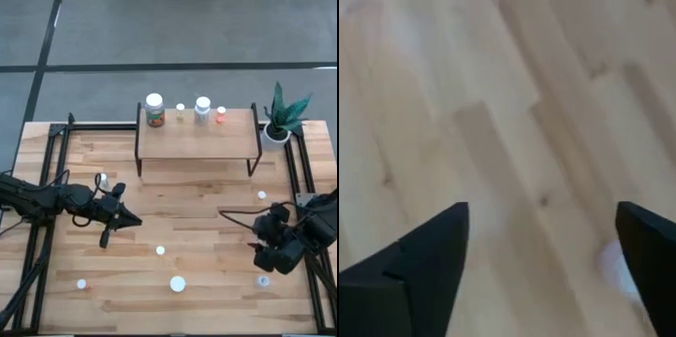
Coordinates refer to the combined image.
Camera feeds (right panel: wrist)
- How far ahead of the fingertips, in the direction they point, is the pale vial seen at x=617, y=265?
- 8.7 centimeters.
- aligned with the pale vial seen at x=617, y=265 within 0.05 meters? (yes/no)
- No.
